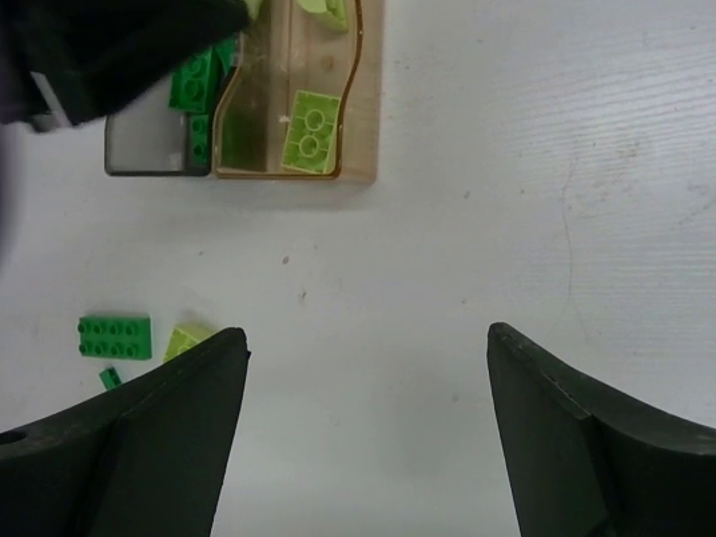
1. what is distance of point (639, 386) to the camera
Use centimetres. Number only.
28.3
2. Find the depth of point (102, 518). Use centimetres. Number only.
7.6
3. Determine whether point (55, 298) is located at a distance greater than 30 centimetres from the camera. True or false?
True
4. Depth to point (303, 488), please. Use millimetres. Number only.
369
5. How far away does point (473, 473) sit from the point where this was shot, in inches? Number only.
12.7
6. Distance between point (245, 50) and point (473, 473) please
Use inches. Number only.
11.5
